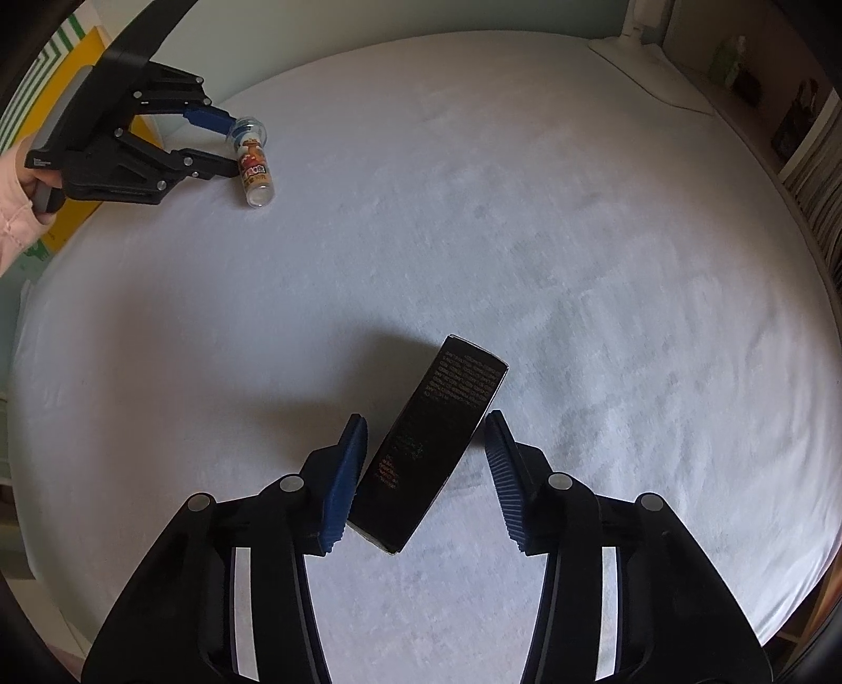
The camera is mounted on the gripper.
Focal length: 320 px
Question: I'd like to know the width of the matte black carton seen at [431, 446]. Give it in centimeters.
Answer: roughly 2.5 centimeters

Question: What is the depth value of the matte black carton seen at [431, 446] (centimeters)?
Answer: roughly 10.3 centimeters

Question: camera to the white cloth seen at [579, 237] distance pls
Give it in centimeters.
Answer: roughly 14.1 centimeters

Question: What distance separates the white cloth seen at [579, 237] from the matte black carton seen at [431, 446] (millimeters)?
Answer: roughly 121 millimeters

